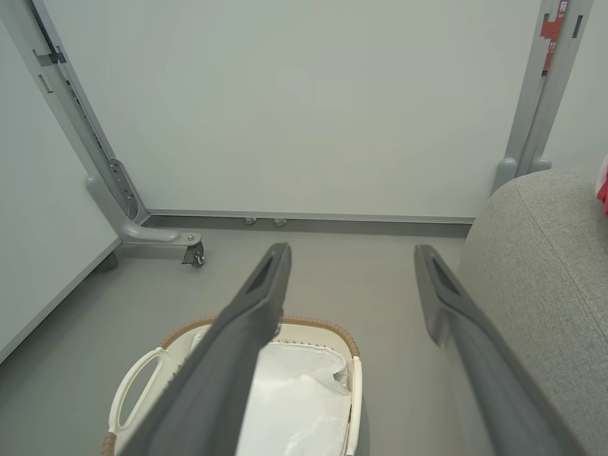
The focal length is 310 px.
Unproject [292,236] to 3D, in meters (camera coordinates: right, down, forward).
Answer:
(-0.028, 0.025, 0.881)

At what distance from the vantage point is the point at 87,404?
0.581 metres

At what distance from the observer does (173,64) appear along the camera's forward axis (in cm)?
67.3

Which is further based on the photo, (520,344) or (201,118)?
(201,118)

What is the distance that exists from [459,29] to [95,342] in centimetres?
93.9

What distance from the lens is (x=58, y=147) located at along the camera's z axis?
2.241 ft

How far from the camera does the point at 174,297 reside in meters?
0.761

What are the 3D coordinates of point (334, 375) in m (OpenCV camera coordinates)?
(0.046, 0.219, 0.458)

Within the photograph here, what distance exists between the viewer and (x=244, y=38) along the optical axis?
60.7cm

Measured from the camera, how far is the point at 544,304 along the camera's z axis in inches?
10.11

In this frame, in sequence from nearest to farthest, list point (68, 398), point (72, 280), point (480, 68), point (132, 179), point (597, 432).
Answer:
point (597, 432) < point (480, 68) < point (68, 398) < point (72, 280) < point (132, 179)

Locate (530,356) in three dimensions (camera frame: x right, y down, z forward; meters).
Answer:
(0.201, 0.115, 0.251)

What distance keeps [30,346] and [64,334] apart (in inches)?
2.67

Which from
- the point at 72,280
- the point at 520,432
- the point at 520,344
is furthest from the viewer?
the point at 72,280

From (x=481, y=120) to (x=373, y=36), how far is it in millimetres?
269

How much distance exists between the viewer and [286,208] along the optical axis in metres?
0.833

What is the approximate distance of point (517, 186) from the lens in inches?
14.93

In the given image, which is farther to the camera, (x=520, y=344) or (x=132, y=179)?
(x=132, y=179)

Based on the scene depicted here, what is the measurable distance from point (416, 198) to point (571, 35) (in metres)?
0.415

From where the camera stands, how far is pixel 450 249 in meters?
0.744

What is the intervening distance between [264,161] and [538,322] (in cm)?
64.3

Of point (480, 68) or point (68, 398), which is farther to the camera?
point (68, 398)

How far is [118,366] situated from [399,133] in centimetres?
73.2
